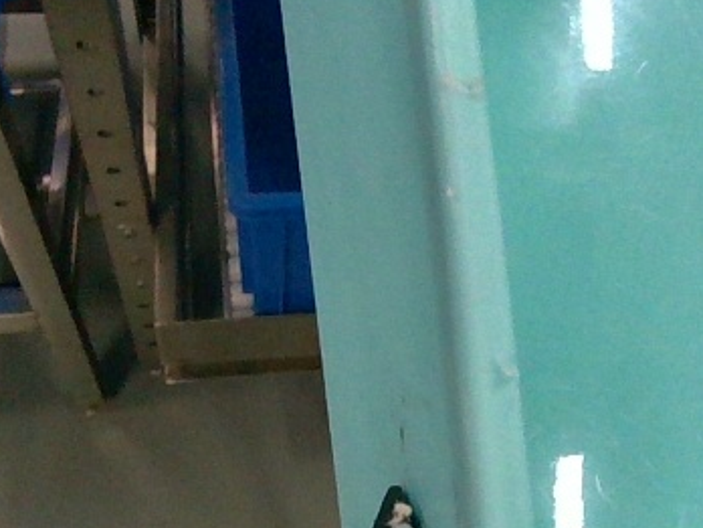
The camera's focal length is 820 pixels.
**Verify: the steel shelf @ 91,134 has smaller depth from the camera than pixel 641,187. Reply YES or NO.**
NO

